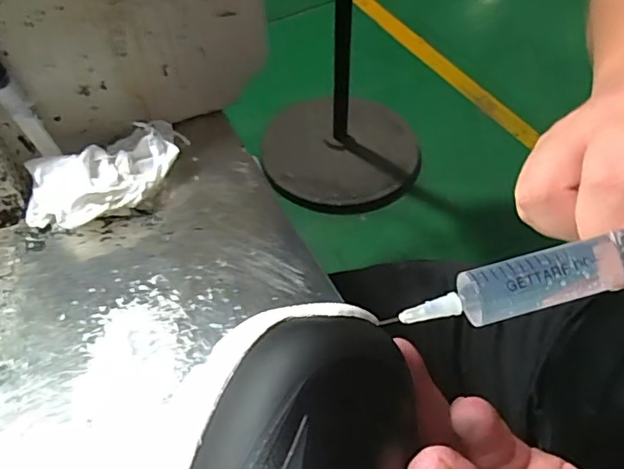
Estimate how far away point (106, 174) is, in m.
0.347
